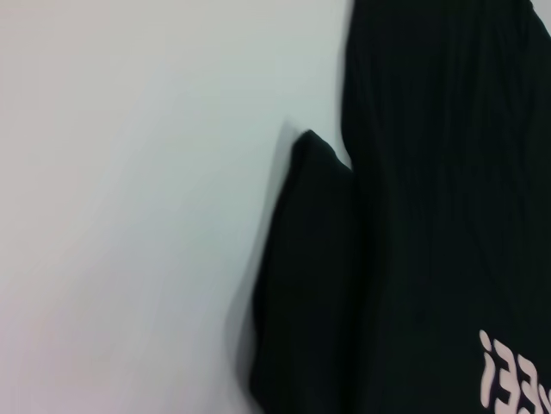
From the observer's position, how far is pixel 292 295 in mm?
230

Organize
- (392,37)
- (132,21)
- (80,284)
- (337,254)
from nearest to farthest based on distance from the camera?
(80,284) → (132,21) → (337,254) → (392,37)

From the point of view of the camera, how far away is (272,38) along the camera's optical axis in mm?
262

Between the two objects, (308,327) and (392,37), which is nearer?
(308,327)

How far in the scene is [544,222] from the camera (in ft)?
1.617

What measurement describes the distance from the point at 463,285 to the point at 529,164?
8.05 inches

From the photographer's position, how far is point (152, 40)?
20.6cm

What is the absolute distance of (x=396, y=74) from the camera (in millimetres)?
345

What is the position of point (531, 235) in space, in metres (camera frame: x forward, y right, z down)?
(0.460, 0.227, 0.021)

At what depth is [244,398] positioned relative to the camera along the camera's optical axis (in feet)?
0.656

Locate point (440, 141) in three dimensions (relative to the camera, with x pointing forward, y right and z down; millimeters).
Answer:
(366, 118, -48)

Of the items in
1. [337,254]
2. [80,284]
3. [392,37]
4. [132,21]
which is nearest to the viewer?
[80,284]

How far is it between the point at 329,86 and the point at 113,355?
0.613 feet

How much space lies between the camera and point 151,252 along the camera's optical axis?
0.184 meters

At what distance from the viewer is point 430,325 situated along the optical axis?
0.305 metres

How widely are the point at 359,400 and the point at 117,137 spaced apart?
0.155 m

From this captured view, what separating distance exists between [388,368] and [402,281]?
0.154 ft

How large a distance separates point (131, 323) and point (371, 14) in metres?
0.258

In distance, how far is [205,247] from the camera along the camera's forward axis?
0.661ft

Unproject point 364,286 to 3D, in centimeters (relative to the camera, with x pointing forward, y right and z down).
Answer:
(26.5, 4.8, 3.9)

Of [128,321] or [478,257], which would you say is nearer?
[128,321]

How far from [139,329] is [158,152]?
6.5 cm

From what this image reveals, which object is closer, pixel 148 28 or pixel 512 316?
pixel 148 28
